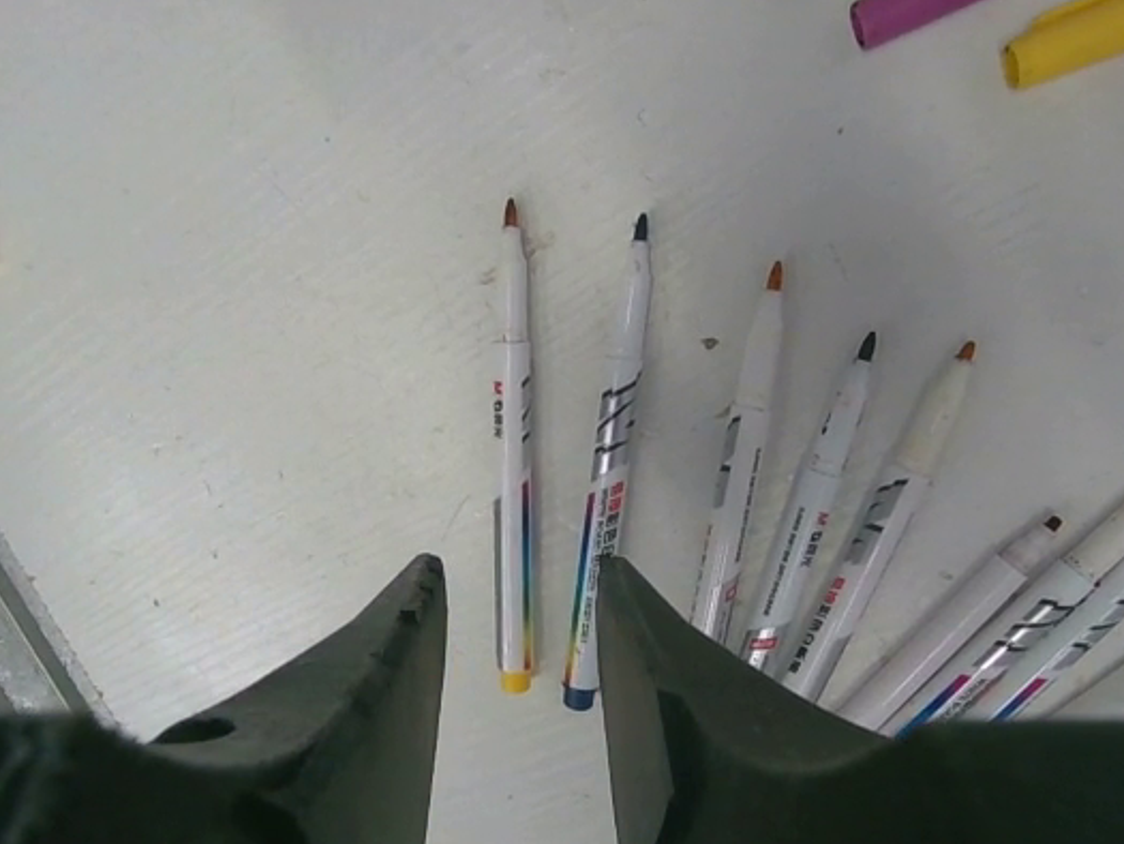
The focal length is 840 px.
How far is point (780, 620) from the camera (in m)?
0.217
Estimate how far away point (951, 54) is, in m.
0.189
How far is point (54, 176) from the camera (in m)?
0.242
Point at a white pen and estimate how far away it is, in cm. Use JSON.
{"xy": [604, 502], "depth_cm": 22.0}
